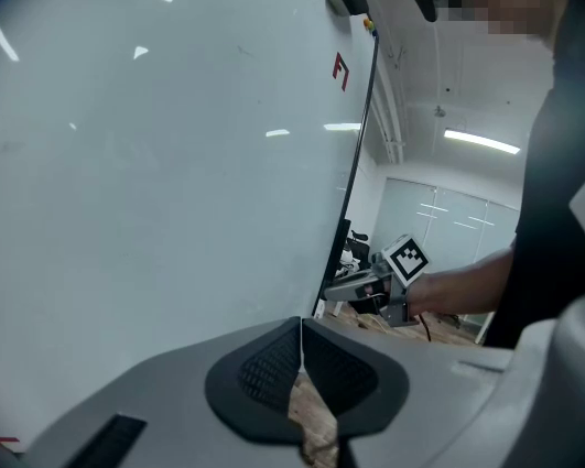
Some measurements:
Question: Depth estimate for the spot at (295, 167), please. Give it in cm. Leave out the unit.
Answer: 19.8

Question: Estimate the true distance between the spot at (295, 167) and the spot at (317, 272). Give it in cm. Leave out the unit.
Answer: 22.1

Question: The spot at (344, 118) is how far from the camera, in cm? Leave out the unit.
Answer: 25.5

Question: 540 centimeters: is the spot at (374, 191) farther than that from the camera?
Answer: No

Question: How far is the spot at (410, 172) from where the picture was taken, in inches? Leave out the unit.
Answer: 115.4

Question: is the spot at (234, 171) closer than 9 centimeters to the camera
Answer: No

